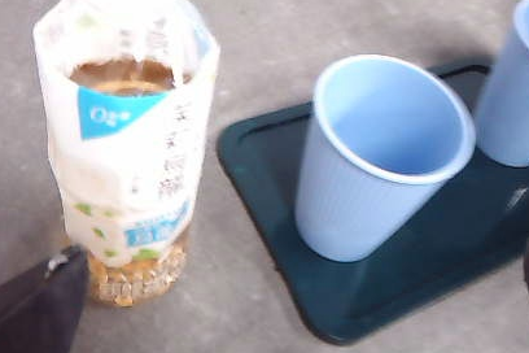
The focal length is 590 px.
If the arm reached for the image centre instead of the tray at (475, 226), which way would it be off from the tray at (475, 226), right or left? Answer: left
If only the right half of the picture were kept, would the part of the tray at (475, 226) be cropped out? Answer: no
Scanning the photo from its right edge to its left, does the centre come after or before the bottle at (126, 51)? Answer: before
